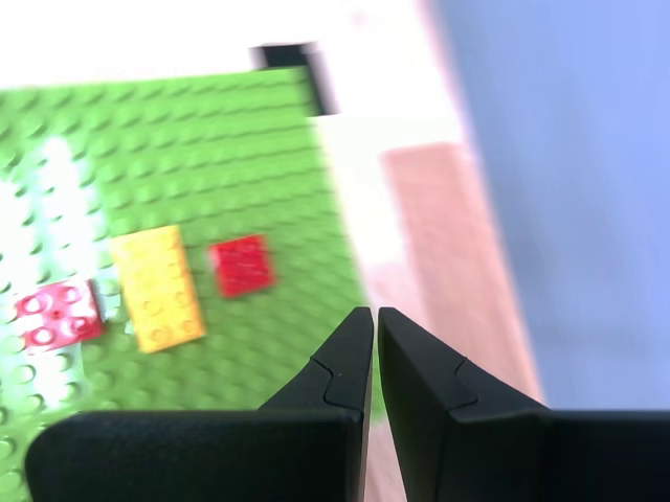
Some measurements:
- Report the depth value at the point at [537, 160]. In mm, please.
= 894
- Report the depth value at the point at [419, 204]. In mm, please.
= 330
- Report the depth value at the point at [327, 30]. In mm, please.
= 315
